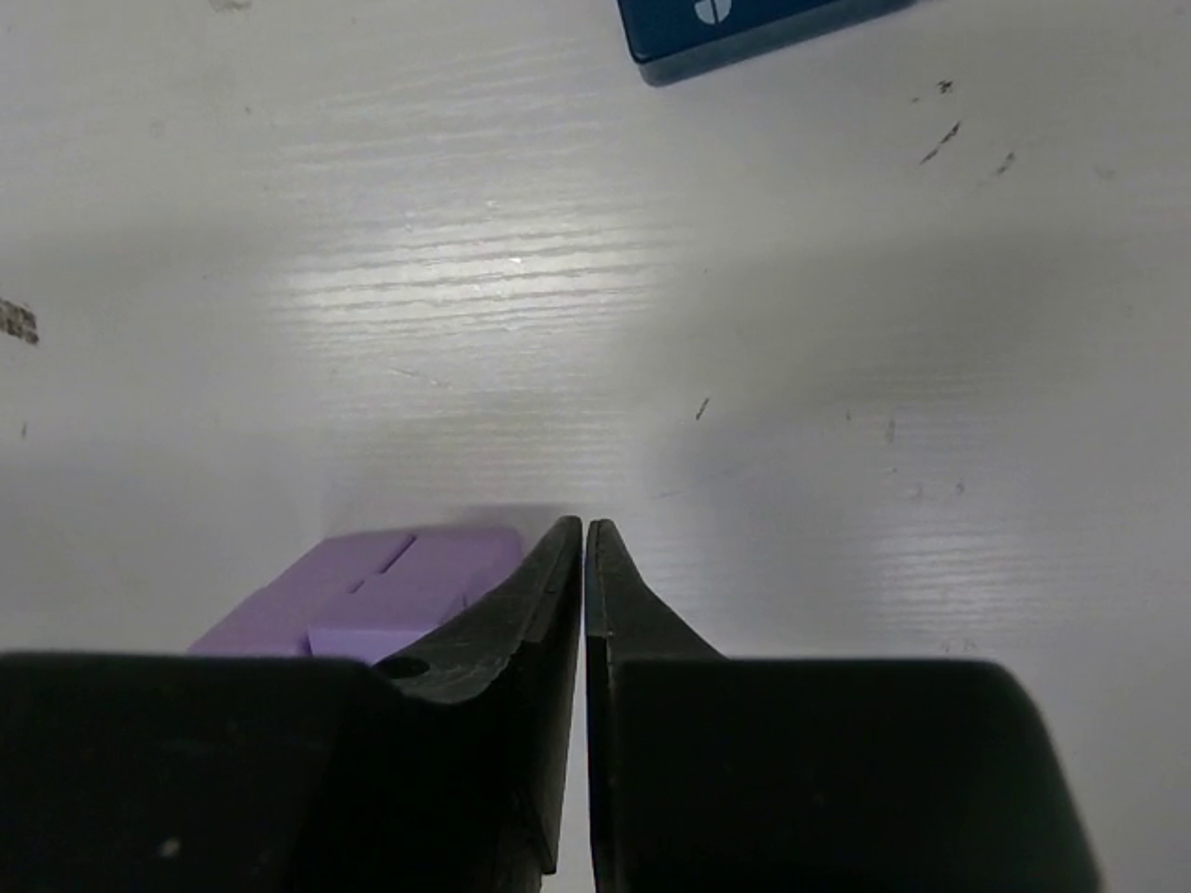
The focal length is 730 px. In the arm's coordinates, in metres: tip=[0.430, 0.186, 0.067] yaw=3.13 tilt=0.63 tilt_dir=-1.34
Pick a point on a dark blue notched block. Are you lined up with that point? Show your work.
Dark blue notched block: pixel (680, 38)
Where the gripper would land if it went straight down: (621, 468)
Gap right in the image ~ 0.016 m
Gap up in the image ~ 0.095 m
Image right, in the arm's axes = (cos(yaw), sin(yaw)) = (cos(3.13), sin(3.13)) = (-1.000, 0.012)
Image up, in the arm's axes = (-sin(yaw), cos(yaw)) = (-0.012, -1.000)
Move = gap right * image right + gap up * image up = 0.016 * (-1.000, 0.012) + 0.095 * (-0.012, -1.000) = (-0.017, -0.095) m
Goal = tip + move = (0.430, 0.186) + (-0.017, -0.095) = (0.413, 0.091) m
Length of the move = sqrt((-0.017)**2 + (-0.095)**2) = 0.097 m
Lined up (within 0.02 m)? 0.097 >= 0.02, so no
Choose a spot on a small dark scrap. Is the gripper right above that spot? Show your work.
Small dark scrap: pixel (19, 320)
Where the gripper would land if it went straight down: (621, 468)
Gap right in the image ~ -0.174 m
Gap up in the image ~ 0.036 m
Image right, in the arm's axes = (cos(yaw), sin(yaw)) = (cos(3.13), sin(3.13)) = (-1.000, 0.012)
Image up, in the arm's axes = (-sin(yaw), cos(yaw)) = (-0.012, -1.000)
Move = gap right * image right + gap up * image up = -0.174 * (-1.000, 0.012) + 0.036 * (-0.012, -1.000) = (0.174, -0.038) m
Goal = tip + move = (0.430, 0.186) + (0.174, -0.038) = (0.604, 0.148) m
Length of the move = sqrt(0.174**2 + (-0.038)**2) = 0.178 m
Lined up (within 0.02 m)? 0.178 >= 0.02, so no
